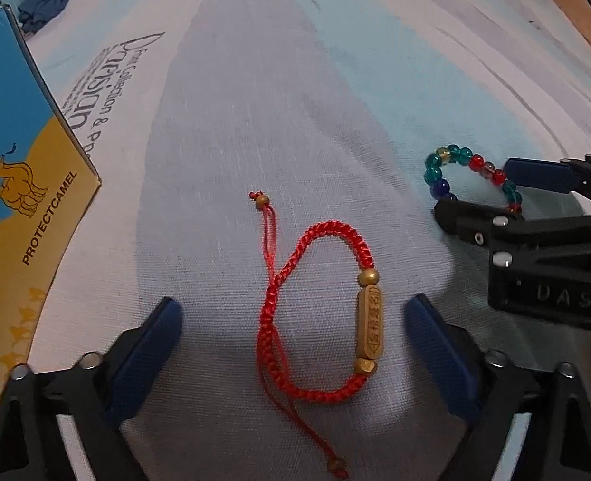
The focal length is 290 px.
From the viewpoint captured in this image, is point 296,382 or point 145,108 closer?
point 296,382

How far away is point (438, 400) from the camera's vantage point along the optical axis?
0.095 metres

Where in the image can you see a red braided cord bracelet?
[320, 306]

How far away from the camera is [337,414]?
9.3 centimetres

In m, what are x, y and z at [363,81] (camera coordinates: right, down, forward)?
(0.053, -0.122, 0.198)

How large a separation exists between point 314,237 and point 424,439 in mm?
98

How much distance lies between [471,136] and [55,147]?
251 mm

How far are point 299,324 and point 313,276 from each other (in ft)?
0.068

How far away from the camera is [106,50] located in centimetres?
25.9

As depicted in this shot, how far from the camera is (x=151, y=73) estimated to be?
208 millimetres

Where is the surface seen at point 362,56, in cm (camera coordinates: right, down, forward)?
(6.1, -16.4, 22.0)

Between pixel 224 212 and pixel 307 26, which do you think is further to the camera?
pixel 307 26

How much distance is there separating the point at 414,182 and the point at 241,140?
0.100 meters

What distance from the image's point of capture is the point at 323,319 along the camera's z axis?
0.109m

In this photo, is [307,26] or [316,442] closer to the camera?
[316,442]

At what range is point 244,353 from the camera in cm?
10.3

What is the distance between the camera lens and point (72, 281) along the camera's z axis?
112mm

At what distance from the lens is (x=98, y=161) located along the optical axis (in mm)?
150
